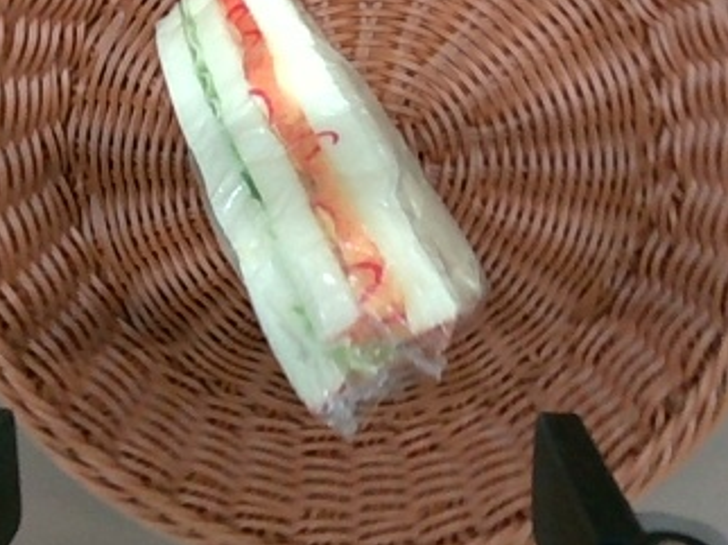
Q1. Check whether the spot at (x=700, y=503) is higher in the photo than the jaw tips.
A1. no

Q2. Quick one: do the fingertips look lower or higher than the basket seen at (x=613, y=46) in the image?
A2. lower

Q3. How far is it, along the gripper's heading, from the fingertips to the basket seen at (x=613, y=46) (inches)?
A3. 6.4

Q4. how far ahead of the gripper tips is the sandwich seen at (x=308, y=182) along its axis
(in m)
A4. 0.078

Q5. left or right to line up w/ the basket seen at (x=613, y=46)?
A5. right

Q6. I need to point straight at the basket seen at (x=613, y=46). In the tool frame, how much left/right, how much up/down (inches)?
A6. right: 4.3, up: 2.4

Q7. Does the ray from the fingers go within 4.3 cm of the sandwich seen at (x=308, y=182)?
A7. yes

